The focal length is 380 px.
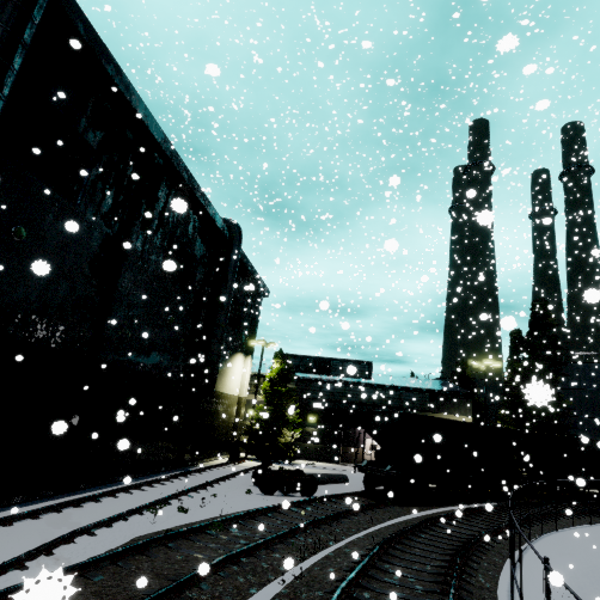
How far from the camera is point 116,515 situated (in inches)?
442

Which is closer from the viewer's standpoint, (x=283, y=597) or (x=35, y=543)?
(x=283, y=597)

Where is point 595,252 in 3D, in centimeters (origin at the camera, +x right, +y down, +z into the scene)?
(445, -70, 541)

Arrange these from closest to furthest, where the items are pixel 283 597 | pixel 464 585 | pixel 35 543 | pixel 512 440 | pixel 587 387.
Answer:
pixel 283 597 → pixel 464 585 → pixel 35 543 → pixel 512 440 → pixel 587 387

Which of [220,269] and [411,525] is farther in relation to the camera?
[220,269]

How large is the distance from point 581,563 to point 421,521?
5.20m

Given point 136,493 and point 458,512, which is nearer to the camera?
point 458,512

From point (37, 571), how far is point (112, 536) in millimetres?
2741

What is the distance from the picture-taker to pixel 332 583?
8.18m

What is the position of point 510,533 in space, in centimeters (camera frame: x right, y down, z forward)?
(450, 499, 760)

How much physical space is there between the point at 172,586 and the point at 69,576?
753cm

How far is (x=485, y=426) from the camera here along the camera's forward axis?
22620 millimetres

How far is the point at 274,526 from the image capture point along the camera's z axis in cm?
1235

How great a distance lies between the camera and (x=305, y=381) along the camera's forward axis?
37.9 metres

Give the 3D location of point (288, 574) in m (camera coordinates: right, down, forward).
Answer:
(-0.25, 6.52, 8.88)

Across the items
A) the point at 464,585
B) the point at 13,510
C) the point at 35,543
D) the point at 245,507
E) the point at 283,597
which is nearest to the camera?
the point at 283,597

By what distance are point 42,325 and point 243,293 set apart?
2066cm

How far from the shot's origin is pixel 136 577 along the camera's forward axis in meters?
7.83

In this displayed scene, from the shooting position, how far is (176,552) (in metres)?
9.37

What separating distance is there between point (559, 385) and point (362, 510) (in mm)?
39214

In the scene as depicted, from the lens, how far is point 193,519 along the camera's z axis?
12.9m

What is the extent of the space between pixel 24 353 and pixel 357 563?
12.3 meters

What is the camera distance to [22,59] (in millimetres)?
10722
